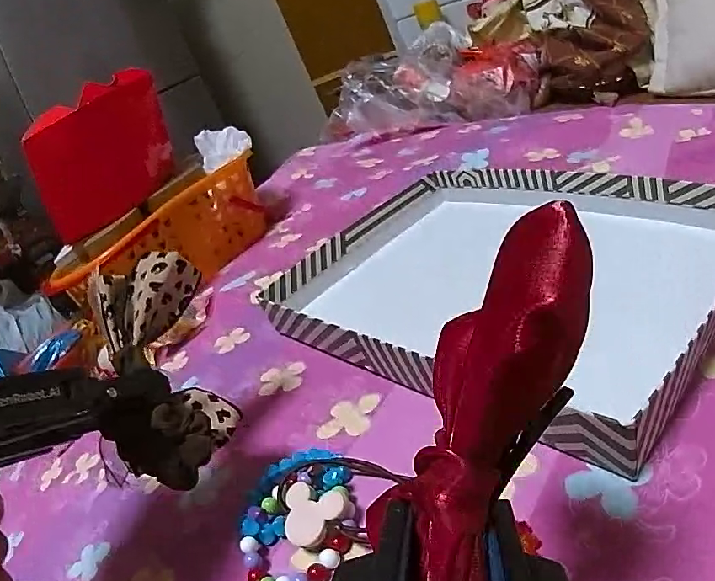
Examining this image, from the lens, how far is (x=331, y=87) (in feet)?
5.061

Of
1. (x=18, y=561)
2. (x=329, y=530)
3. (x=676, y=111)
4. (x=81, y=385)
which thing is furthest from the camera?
(x=676, y=111)

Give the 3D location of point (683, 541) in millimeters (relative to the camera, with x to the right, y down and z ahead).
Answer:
(124, 93, 153)

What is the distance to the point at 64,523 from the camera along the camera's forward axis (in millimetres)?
352

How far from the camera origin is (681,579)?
0.461 feet

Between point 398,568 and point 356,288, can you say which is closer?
point 398,568

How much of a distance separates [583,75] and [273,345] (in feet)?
2.462

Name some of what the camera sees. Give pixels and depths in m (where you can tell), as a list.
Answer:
- beaded bracelets (290, 546)
- red satin hair bow (517, 327): 0.096 m
- white-bottomed box (642, 313): 0.272 m

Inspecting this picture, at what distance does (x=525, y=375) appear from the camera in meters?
0.096

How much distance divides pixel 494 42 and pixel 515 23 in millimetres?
66

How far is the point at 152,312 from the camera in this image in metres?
0.281

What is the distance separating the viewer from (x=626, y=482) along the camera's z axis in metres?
0.189

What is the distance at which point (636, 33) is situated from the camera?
785 millimetres

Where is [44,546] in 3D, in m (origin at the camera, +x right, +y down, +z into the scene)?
(-0.271, 0.192, 0.336)

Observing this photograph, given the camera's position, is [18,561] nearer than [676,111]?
Yes

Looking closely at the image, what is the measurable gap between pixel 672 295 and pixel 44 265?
150.3 centimetres

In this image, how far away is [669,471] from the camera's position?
183 millimetres

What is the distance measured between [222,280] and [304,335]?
11.56 inches
